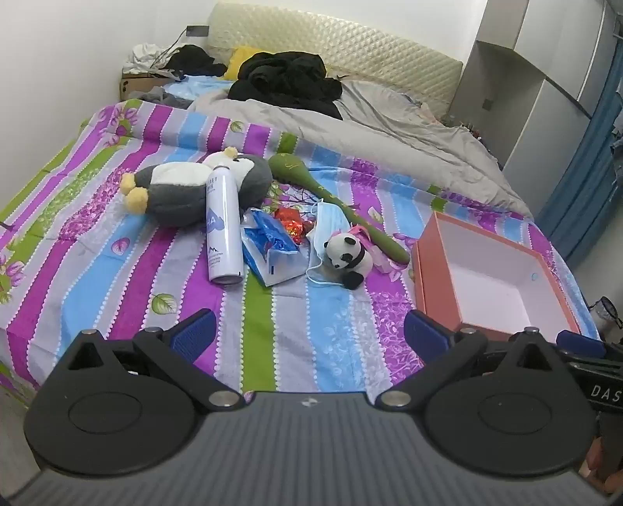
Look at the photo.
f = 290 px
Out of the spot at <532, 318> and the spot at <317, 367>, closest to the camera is the spot at <317, 367>.
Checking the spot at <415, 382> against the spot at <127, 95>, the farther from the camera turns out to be the spot at <127, 95>.
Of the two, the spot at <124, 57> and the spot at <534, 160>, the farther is the spot at <534, 160>.
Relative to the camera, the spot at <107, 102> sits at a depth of 4 feet.
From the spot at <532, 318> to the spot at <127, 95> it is 7 feet.
